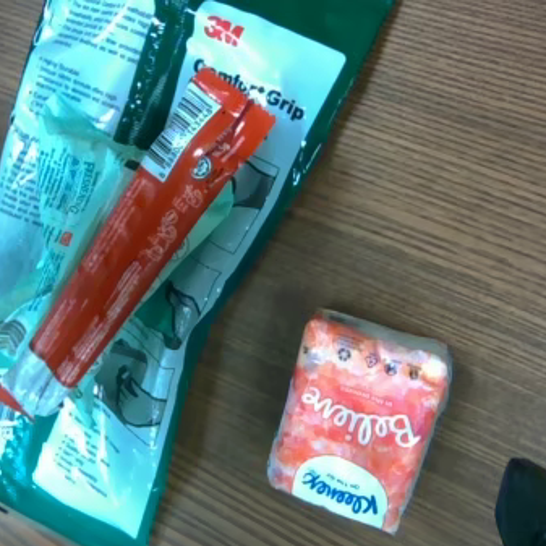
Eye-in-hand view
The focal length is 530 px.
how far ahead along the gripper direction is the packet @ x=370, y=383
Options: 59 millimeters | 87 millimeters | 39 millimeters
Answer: 87 millimeters
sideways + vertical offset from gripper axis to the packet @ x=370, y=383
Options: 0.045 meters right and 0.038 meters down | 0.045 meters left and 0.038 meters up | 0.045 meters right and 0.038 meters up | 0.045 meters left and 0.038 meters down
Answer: 0.045 meters right and 0.038 meters down
